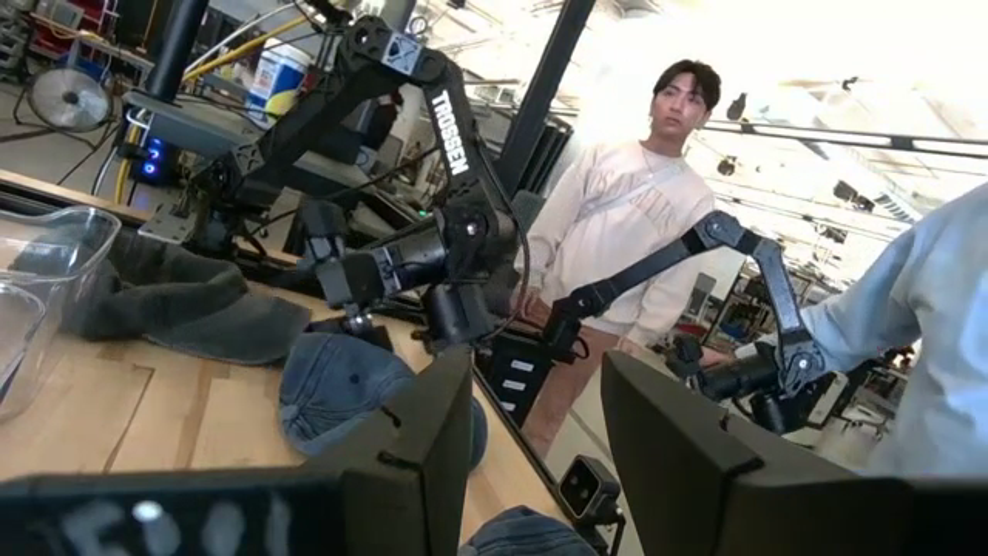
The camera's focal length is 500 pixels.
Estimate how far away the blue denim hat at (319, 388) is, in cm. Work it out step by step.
True size ≈ 9.6 cm
Edges: (282, 420), (372, 345)
Size in pixels = √((372 - 282)² + (420 - 345)²) = 117 px
Depth = focal length · true size / size in pixels = 500 · 9.6 / 117 = 41.0 cm
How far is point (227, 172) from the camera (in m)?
0.51
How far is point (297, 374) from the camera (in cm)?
39.2
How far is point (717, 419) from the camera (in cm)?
7.3
